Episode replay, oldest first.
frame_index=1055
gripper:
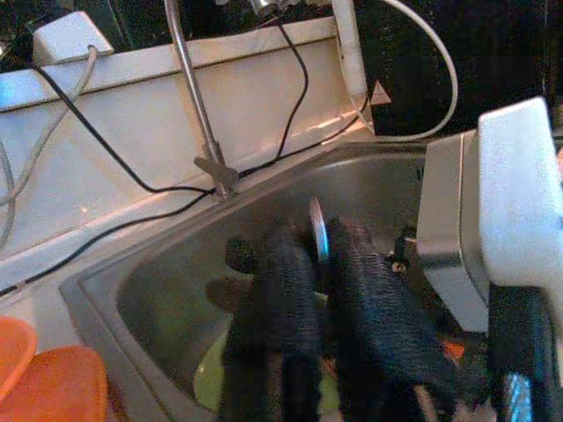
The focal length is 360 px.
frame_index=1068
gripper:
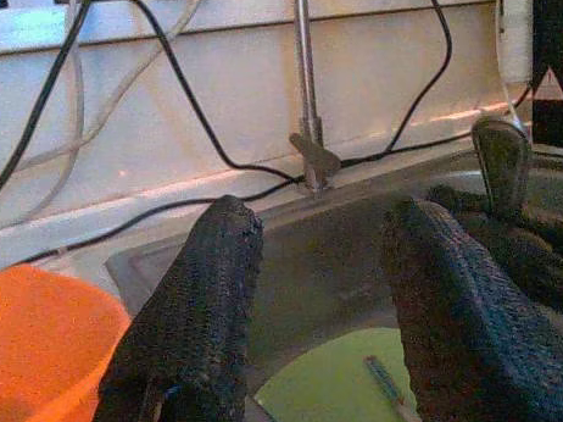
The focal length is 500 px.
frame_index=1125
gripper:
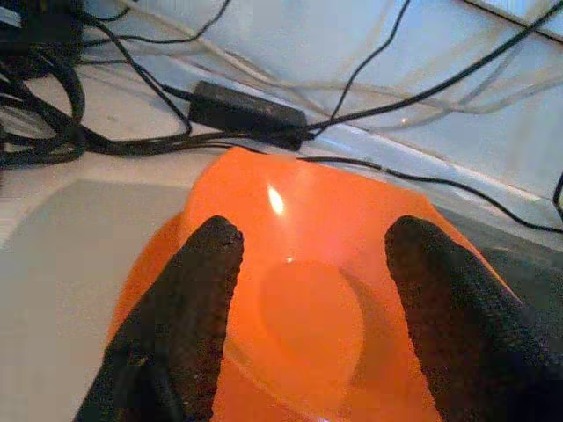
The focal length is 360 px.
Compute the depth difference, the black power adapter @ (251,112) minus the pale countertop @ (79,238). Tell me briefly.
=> The gap is 17 cm.
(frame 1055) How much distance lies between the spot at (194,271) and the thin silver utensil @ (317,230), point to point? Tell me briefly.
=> About 43 cm.
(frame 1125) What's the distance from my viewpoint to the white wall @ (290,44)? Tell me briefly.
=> I'd estimate 40 cm.
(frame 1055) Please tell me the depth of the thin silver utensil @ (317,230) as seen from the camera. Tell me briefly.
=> 9 cm, roughly.
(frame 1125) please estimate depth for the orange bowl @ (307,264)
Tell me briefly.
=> That's 26 cm.
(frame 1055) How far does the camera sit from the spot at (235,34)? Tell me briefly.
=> That's 57 cm.
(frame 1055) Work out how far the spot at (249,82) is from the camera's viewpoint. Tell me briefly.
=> I'd estimate 64 cm.
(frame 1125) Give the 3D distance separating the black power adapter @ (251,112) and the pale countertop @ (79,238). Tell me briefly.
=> Around 23 cm, point to point.
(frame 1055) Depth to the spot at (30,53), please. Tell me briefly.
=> It's 43 cm away.
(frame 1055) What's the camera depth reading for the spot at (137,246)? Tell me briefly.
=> Around 47 cm.
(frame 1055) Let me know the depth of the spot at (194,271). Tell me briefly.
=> Maybe 49 cm.
